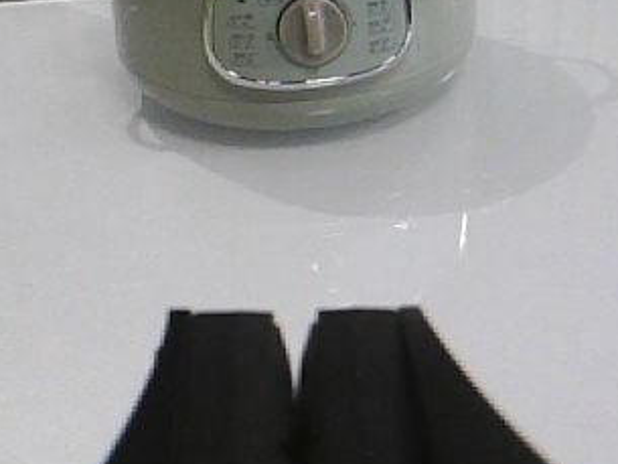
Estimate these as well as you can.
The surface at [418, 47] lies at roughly 59.6 cm from the camera.
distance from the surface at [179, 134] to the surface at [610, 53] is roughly 31.3 cm
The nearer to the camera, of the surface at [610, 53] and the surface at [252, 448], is the surface at [252, 448].
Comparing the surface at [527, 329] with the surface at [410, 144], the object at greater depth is the surface at [410, 144].
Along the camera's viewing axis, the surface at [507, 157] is 59.9 cm out.
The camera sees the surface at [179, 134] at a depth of 64.6 cm.
